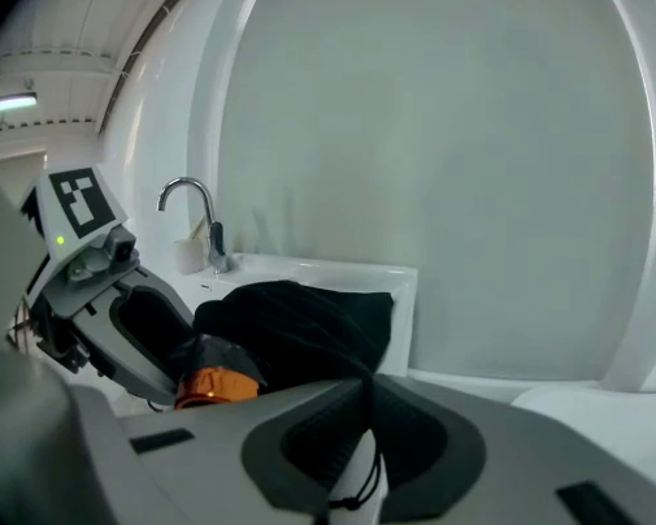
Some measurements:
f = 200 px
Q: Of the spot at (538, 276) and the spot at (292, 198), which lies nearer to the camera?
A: spot at (538, 276)
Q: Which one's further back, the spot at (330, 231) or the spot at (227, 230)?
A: spot at (227, 230)
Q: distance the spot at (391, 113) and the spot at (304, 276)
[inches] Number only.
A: 18.6
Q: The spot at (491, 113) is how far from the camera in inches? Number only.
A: 12.4
